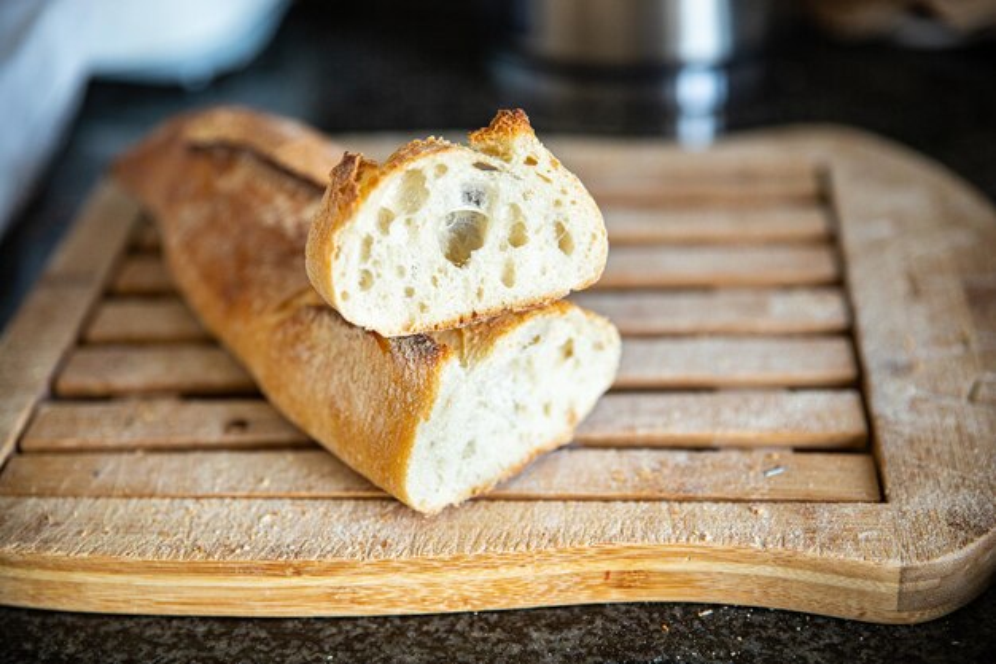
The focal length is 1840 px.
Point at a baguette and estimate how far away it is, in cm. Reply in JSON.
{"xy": [334, 362], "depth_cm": 50.2}
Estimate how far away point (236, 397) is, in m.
0.545
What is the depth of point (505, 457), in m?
0.495
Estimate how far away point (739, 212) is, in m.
0.615
